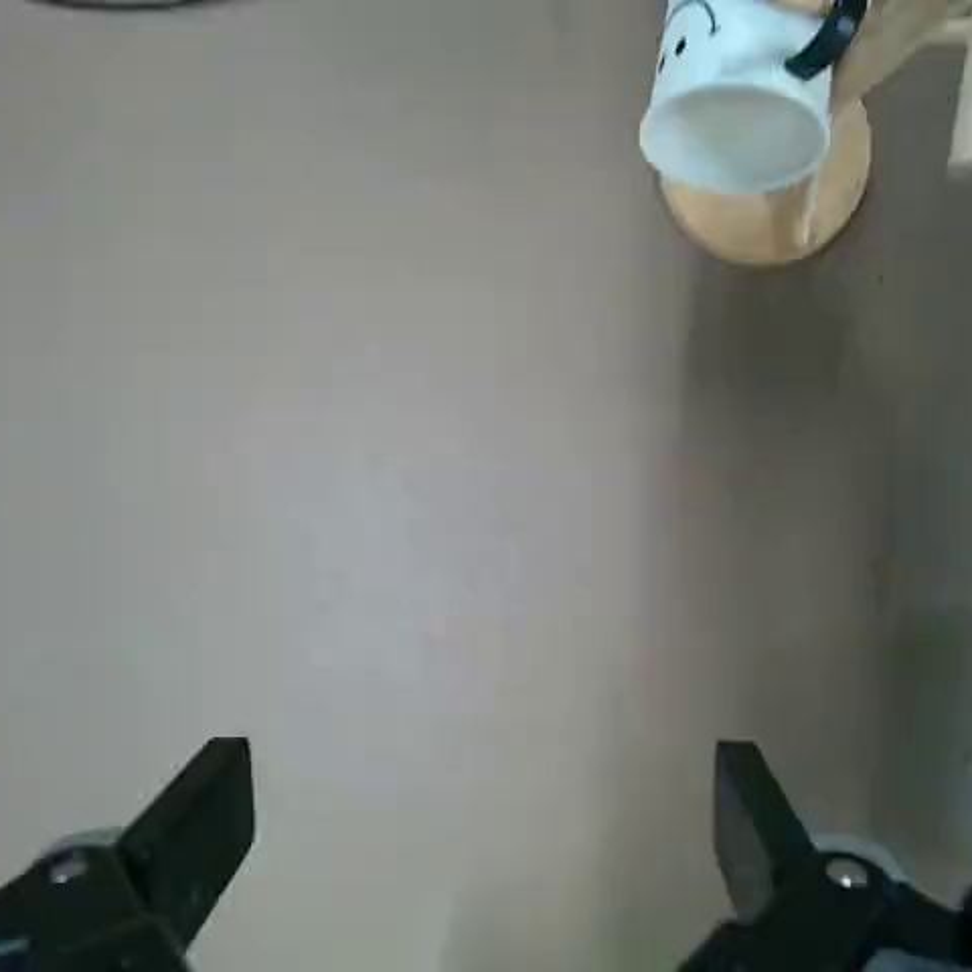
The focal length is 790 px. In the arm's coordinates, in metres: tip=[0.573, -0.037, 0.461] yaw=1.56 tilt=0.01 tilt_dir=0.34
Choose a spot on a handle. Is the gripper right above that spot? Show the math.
Handle: pixel (835, 35)
Going straight down, the gripper lands at: (526, 480)
Gap right in the image: about 0.139 m
Gap up in the image: about 0.221 m
Image right, in the arm's axes = (cos(yaw), sin(yaw)) = (cos(1.56), sin(1.56)) = (0.011, 1.000)
Image up, in the arm's axes = (-sin(yaw), cos(yaw)) = (-1.000, 0.011)
Move = gap right * image right + gap up * image up = 0.139 * (0.011, 1.000) + 0.221 * (-1.000, 0.011) = (-0.219, 0.141) m
Target = tip + move = (0.573, -0.037) + (-0.219, 0.141) = (0.354, 0.104) m
Distance to move = sqrt((-0.219)^2 + 0.141^2) = 0.260 m
Lined up (within 0.02 m)? 0.260 >= 0.02, so no
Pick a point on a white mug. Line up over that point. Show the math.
White mug: pixel (736, 120)
Going straight down, the gripper lands at: (526, 480)
Gap right in the image: about 0.104 m
Gap up in the image: about 0.195 m
Image right, in the arm's axes = (cos(yaw), sin(yaw)) = (cos(1.56), sin(1.56)) = (0.011, 1.000)
Image up, in the arm's axes = (-sin(yaw), cos(yaw)) = (-1.000, 0.011)
Move = gap right * image right + gap up * image up = 0.104 * (0.011, 1.000) + 0.195 * (-1.000, 0.011) = (-0.194, 0.106) m
Target = tip + move = (0.573, -0.037) + (-0.194, 0.106) = (0.379, 0.069) m
Distance to move = sqrt((-0.194)^2 + 0.106^2) = 0.221 m
Lined up to begin with (within 0.02 m)? 0.221 >= 0.02, so no
